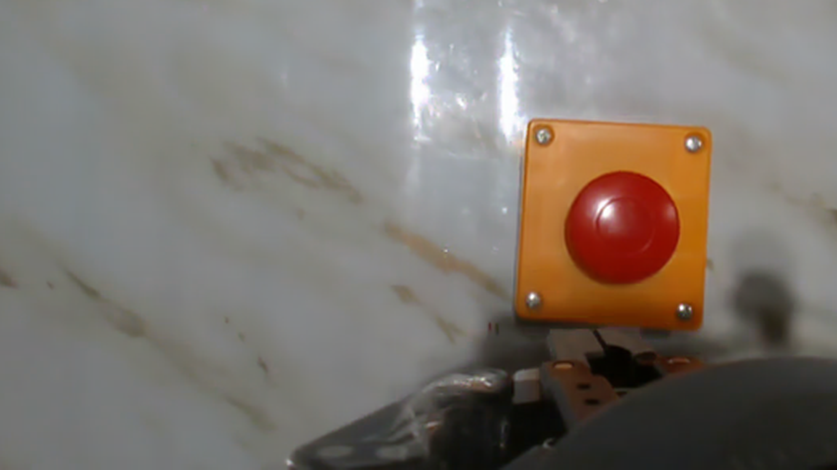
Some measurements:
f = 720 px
A gripper closing on the button needs an opening of about 41 millimetres.
